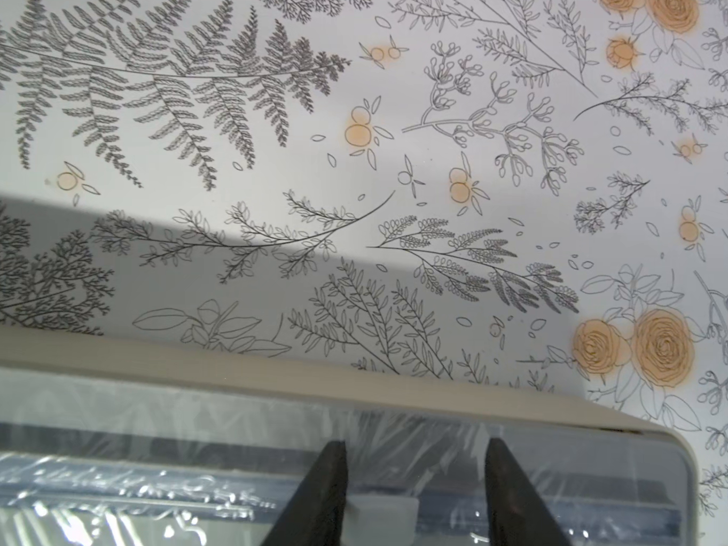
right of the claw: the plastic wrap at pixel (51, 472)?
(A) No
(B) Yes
A
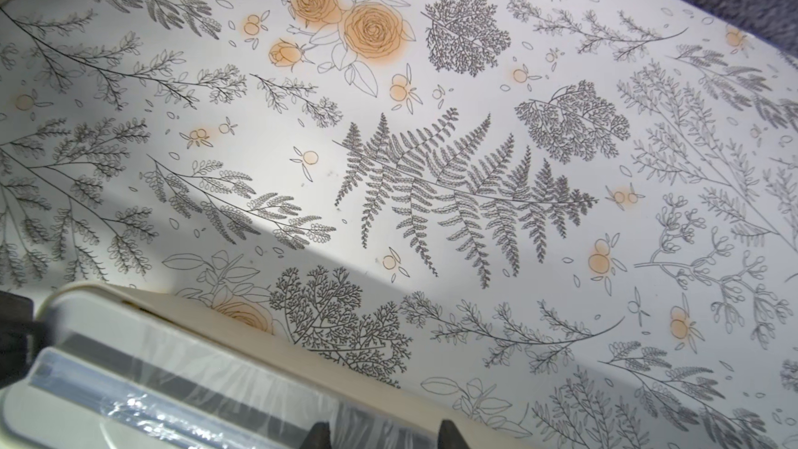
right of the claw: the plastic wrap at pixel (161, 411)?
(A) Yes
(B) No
B
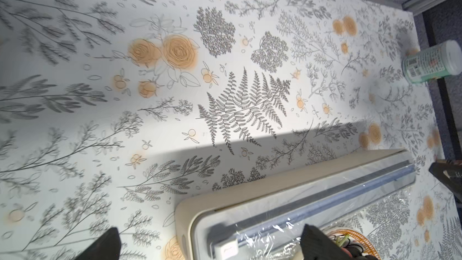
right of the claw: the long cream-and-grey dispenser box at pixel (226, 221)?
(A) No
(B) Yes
B
